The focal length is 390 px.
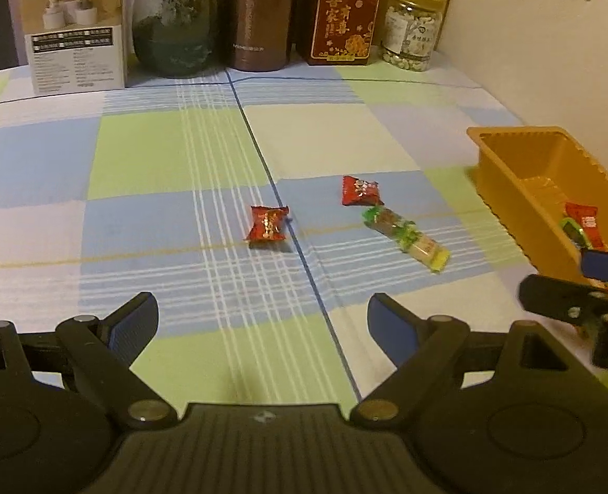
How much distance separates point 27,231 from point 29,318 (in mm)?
91

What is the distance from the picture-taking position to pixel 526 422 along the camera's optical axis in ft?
0.185

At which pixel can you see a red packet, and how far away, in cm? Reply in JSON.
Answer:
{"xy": [345, 14], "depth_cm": 50.5}

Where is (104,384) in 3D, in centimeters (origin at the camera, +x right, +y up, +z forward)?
(-3.8, -2.8, 6.6)

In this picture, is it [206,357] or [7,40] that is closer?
[206,357]

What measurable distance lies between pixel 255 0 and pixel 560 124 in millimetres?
494

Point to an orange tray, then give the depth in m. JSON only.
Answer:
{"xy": [531, 166], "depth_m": 0.438}

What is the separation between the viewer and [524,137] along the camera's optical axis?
406 mm

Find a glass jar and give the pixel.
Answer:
(176, 17)

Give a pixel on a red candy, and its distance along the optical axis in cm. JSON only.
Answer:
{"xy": [267, 226], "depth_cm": 31.2}

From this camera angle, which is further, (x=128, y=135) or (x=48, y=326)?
(x=128, y=135)

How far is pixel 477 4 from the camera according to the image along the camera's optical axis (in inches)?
22.63

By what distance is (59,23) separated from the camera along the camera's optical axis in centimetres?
34.2

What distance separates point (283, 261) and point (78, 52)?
1.204ft

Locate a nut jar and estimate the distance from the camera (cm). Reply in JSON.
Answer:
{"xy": [413, 27], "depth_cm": 55.2}

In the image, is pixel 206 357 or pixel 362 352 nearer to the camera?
pixel 206 357

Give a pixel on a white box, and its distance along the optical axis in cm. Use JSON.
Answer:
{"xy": [75, 22], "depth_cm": 35.1}

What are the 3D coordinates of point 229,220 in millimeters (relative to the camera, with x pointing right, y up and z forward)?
(-64, 23, 331)

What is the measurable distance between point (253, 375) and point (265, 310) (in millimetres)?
52

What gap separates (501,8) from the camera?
52.8 cm

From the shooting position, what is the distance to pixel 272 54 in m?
0.512

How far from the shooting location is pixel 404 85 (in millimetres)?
569

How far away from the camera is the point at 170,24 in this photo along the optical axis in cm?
42.3
